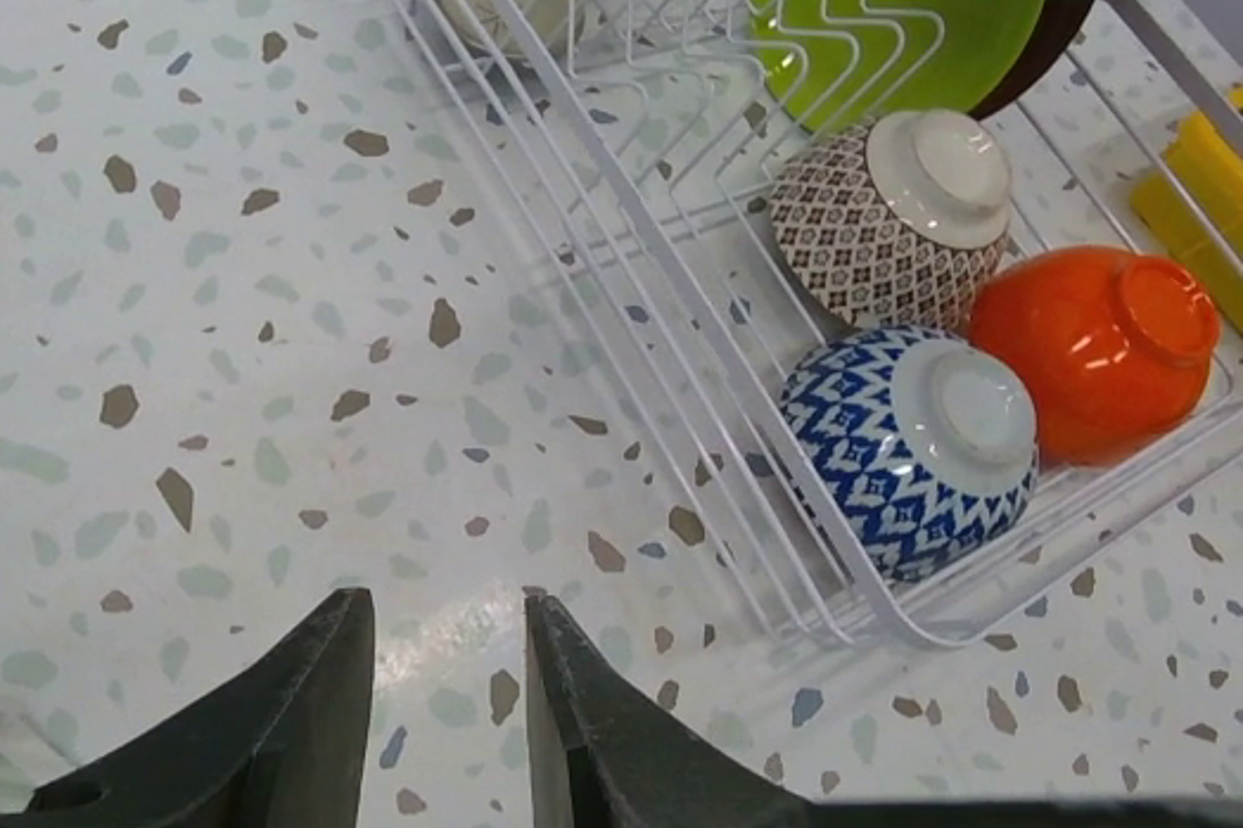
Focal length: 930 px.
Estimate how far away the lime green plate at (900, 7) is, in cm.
47.8
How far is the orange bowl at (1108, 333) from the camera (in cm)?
41.9
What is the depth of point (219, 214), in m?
0.409
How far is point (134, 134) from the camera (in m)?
0.415
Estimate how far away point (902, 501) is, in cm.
36.2
